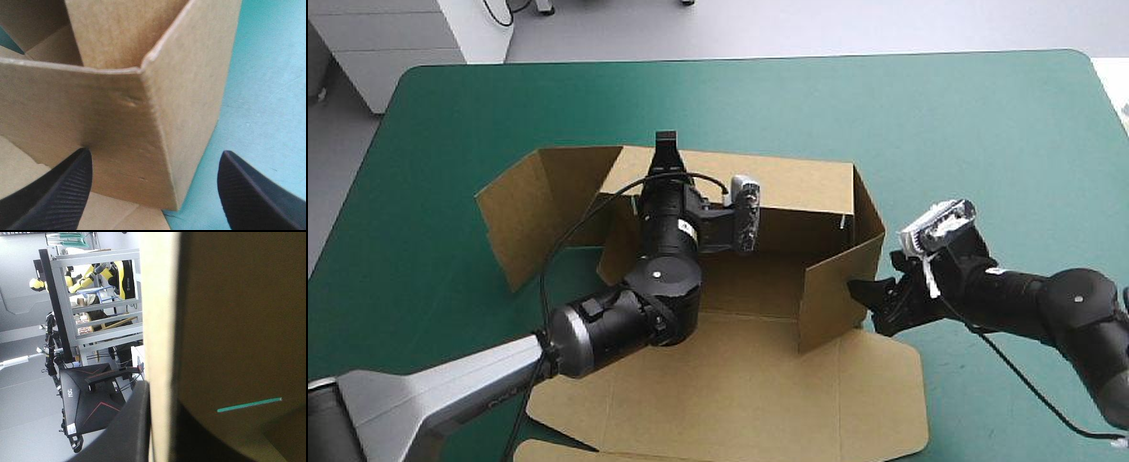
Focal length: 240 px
[request] How would you describe where the box near (114,115) is, relative to the fingers, on all three gripper axes in mm?
[reply] left 15 / up 39 / back 23
